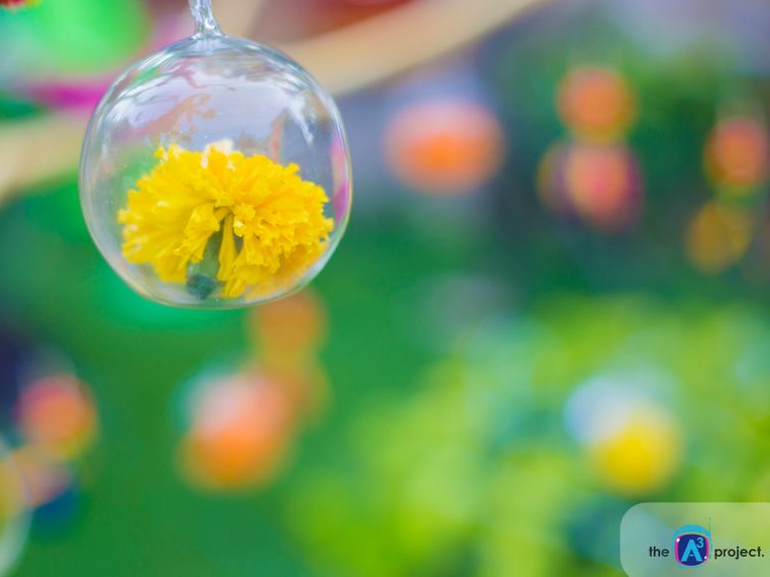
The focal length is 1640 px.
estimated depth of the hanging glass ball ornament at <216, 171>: 477 mm.
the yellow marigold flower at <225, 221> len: 62 mm.
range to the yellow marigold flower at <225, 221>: 476 mm.
